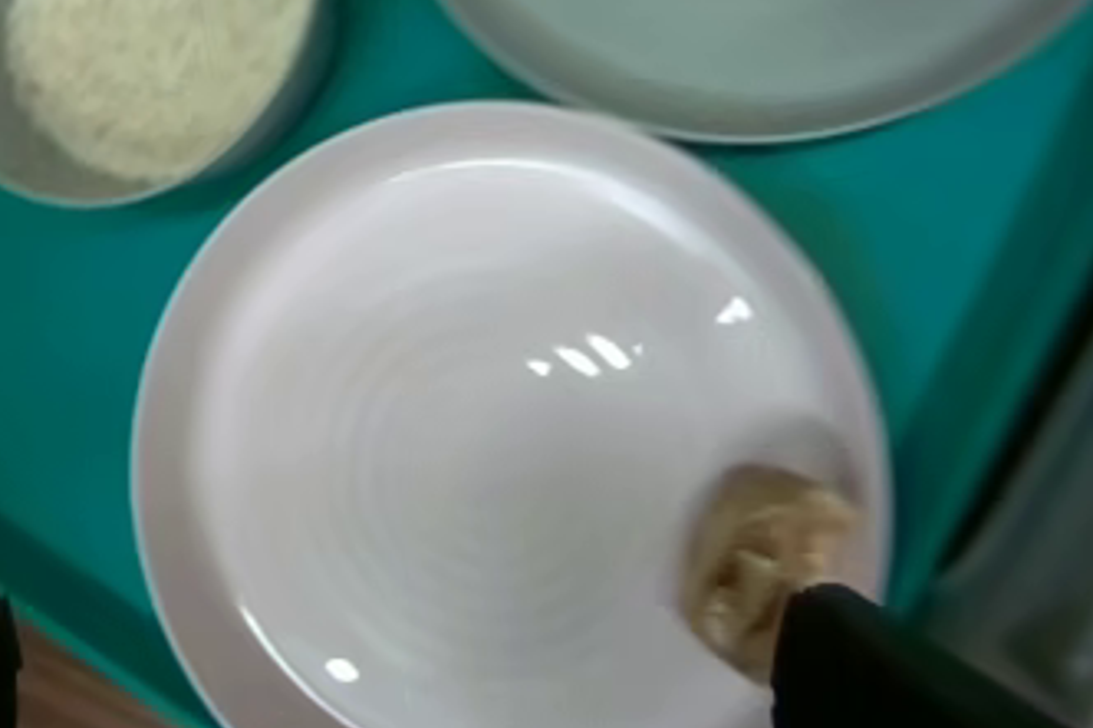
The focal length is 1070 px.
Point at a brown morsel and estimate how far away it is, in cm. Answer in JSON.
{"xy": [768, 564], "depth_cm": 24.2}
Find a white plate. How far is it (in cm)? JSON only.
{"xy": [472, 449], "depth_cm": 28.0}
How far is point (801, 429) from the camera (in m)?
0.252
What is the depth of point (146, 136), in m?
0.299
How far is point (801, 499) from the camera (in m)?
0.240
